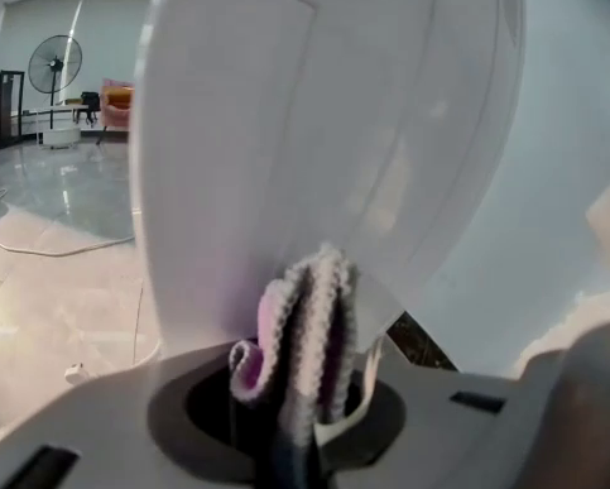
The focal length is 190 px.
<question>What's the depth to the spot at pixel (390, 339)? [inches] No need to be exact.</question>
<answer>19</answer>
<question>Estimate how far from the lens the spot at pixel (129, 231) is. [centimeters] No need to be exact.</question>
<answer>47</answer>
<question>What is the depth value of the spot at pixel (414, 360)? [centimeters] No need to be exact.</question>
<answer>43</answer>
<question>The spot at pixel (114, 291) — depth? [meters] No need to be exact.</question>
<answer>0.31</answer>
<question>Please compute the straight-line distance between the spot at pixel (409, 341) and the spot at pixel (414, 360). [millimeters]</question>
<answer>52</answer>
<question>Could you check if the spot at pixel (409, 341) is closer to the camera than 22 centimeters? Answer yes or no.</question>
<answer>no</answer>
